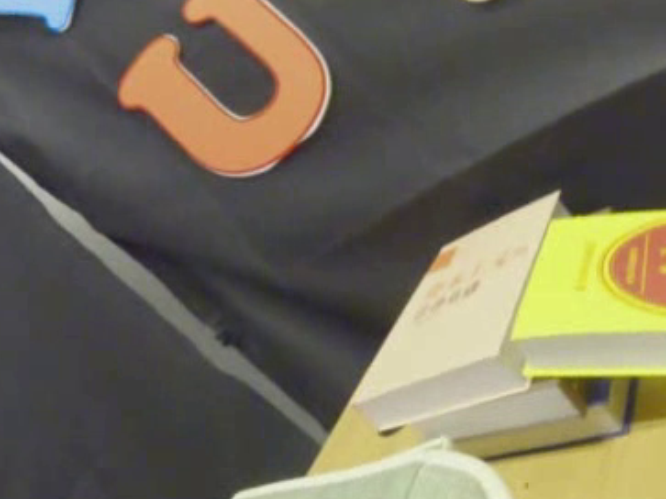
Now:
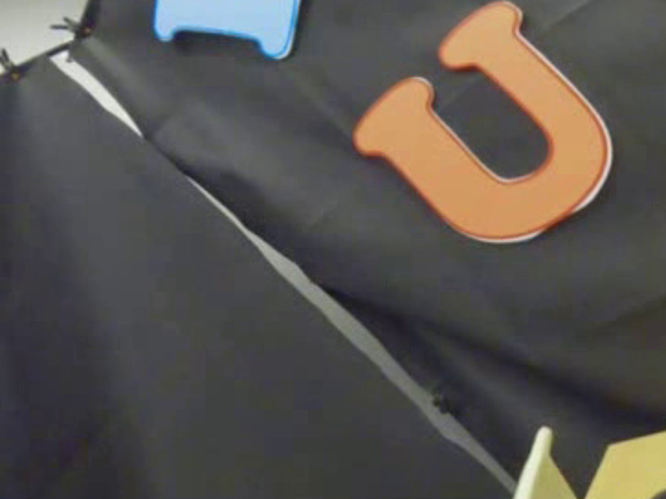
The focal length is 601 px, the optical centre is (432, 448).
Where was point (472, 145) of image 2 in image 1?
[212, 90]
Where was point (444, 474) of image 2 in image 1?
[220, 405]
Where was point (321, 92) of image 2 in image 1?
[93, 56]
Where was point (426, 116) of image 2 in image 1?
[174, 68]
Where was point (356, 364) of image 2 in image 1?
[135, 306]
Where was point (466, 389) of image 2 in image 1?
[243, 321]
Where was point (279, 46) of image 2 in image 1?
[61, 20]
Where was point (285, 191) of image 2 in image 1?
[68, 150]
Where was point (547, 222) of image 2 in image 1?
[280, 153]
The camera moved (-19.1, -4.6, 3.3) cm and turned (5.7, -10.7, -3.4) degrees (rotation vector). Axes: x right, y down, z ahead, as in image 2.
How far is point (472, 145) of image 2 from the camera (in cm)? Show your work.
In image 1: (212, 90)
Lens distortion: too large to triangulate
Estimated depth ~ 69.7 cm
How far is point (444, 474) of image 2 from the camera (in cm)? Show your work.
In image 1: (220, 405)
Lens distortion: too large to triangulate
Estimated depth ~ 102.2 cm
